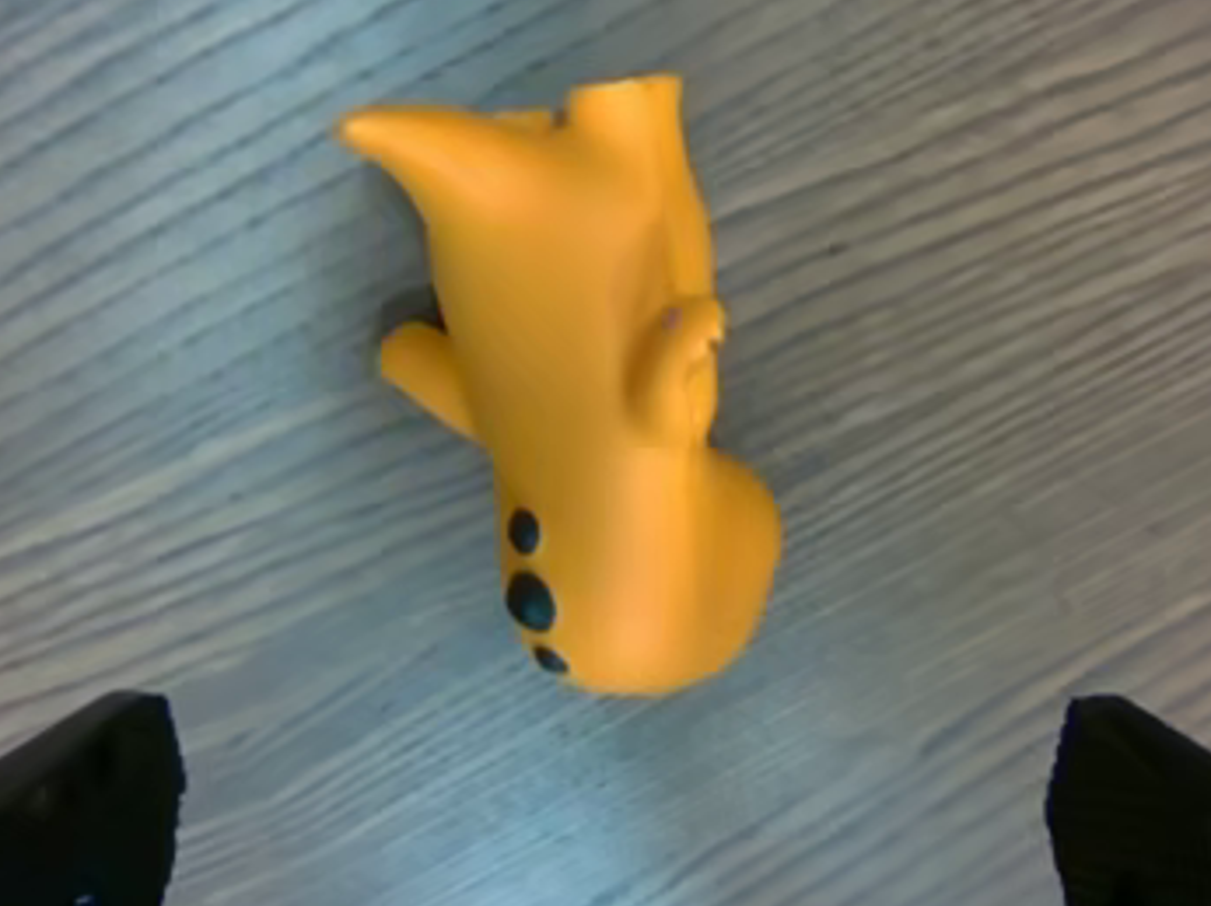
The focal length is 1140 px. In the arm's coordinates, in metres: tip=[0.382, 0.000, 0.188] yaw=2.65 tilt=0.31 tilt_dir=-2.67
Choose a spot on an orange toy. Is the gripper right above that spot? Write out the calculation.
Orange toy: pixel (579, 404)
Going straight down, the gripper lands at: (468, 386)
Error right in the picture ≈ 0.021 m
Error up in the picture ≈ -0.001 m
Picture right, in the arm's axes = (cos(yaw), sin(yaw)) = (cos(2.65), sin(2.65)) = (-0.882, 0.472)
Picture up, in the arm's axes = (-sin(yaw), cos(yaw)) = (-0.472, -0.882)
Move = error right × picture right + error up × picture up = 0.021 × (-0.882, 0.472) + (-0.001) × (-0.472, -0.882) = (-0.018, 0.011) m
Target = tip + move = (0.382, 0.000) + (-0.018, 0.011) = (0.364, 0.011) m
Distance to move = √((-0.018)² + 0.011²) = 0.021 m
Lined up (within 0.02 m)? 0.021 ≥ 0.02, so no
